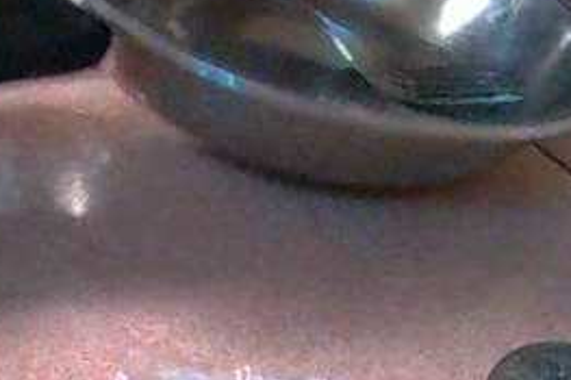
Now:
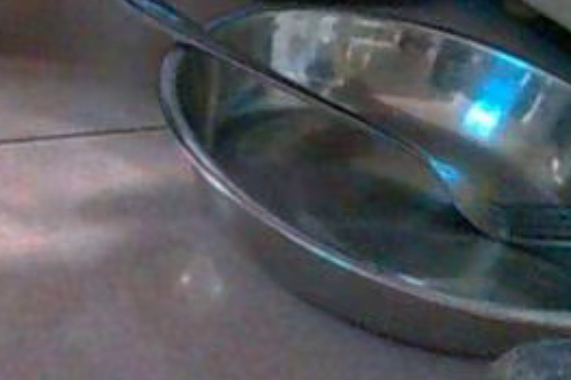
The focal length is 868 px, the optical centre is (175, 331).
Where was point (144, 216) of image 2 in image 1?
[42, 79]
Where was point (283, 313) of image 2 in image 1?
[186, 165]
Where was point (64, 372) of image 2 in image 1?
out of view
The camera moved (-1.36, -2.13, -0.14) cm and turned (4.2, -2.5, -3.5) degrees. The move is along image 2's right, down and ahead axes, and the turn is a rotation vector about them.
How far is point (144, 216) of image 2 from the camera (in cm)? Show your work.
Same point in image 1: (42, 79)
Lens distortion: small
Corrected for the turn = (42, 79) rotated by (-4.2, 2.5, 3.5) degrees = (96, 142)
Disparity in y = 142 − 216 = -74 px
Pixels from centre = 142 − 331 = -189 px
Depth = (focal length × move down − pixels from centre × move ahead) / disparity = (868 × (-2.13) − (-189) × (-0.14)) / (-74) = (-1848.84 − 26.46) / (-74) = -1875.3 / (-74) = 25.3 cm
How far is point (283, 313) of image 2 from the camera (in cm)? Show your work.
Same point in image 1: (186, 165)
Lens distortion: small
Corrected for the turn = (186, 165) rotated by (-4.2, 2.5, 3.5) degrees = (232, 232)
Disparity in y = 232 − 313 = -81 px
Pixels from centre = 232 − 331 = -99 px
Depth = (focal length × move down − pixels from centre × move ahead) / disparity = (868 × (-2.13) − (-99) × (-0.14)) / (-81) = (-1848.84 − 13.86) / (-81) = -1862.7 / (-81) = 23.0 cm
